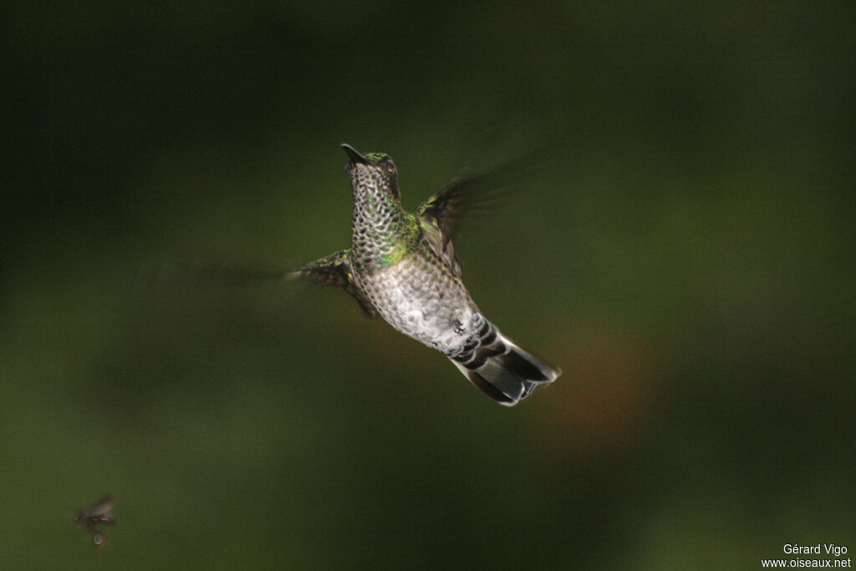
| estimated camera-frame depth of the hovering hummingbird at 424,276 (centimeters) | 41.9 |
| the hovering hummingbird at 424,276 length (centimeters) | 10.7 |
